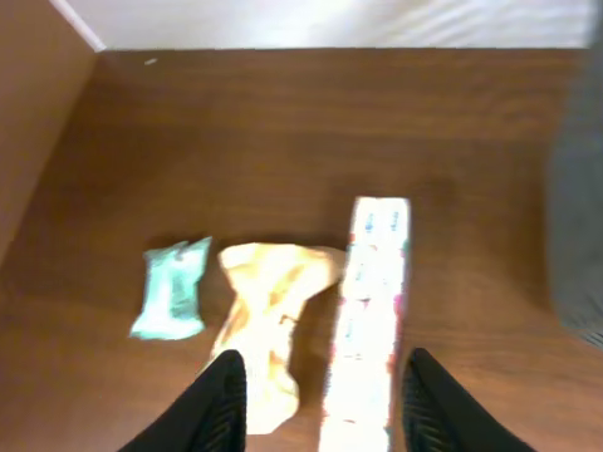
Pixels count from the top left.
<question>Which way should I push the teal packet at (x=173, y=289) to get it farther from the tan pouch at (x=266, y=319): left or right, from the camera's view?</question>
<answer>left</answer>
<question>As the camera sees it, on which side, right or left, is the tan pouch at (x=266, y=319) free to be touched without a sideways swipe also catching the teal packet at (x=173, y=289)?</question>
<answer>right</answer>
